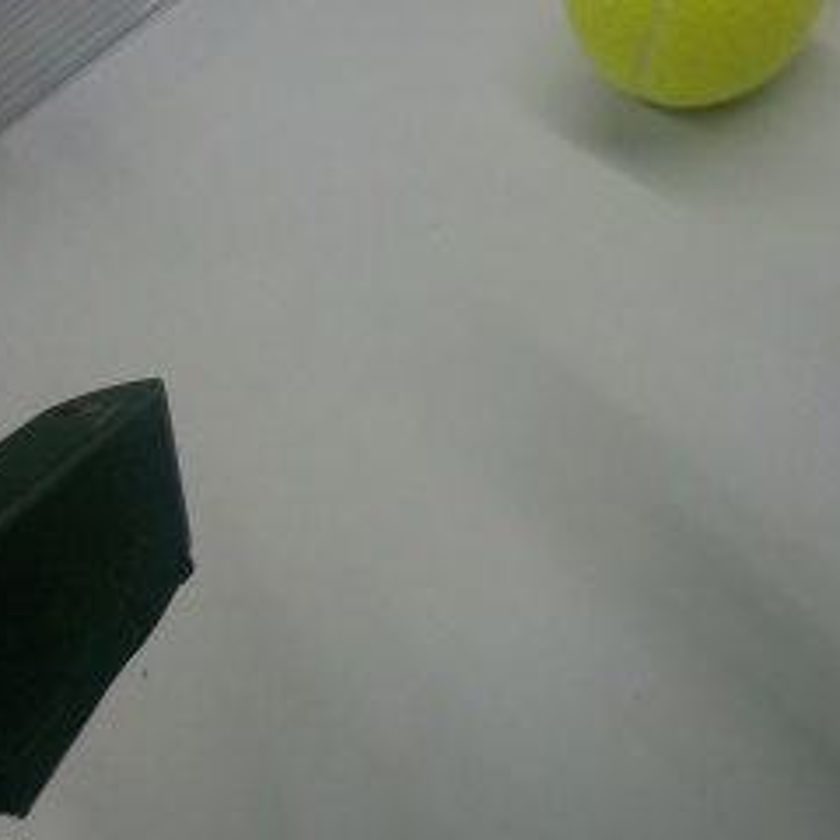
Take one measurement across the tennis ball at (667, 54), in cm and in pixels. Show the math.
Actual size ≈ 4.8 cm
Endpoints: (589, 54), (792, 54)
Size in pixels = 792 - 589 = 203 px
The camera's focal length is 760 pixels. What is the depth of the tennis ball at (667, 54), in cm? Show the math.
Depth = focal length * actual size / size in pixels = 760 * 4.8 / 203 = 18.0 cm
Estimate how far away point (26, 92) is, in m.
0.31
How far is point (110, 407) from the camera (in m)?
0.08
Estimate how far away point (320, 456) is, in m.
0.19
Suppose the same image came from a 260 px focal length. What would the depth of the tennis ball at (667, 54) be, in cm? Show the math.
Depth = focal length * actual size / size in pixels = 260 * 4.8 / 203 = 6.1 cm
